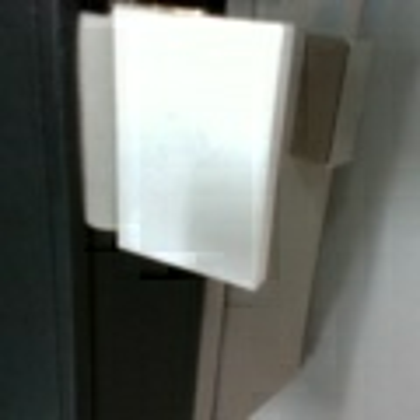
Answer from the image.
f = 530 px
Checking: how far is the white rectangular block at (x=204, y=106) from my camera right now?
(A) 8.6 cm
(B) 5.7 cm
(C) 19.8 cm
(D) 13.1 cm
A
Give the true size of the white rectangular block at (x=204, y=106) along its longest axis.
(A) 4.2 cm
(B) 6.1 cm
A
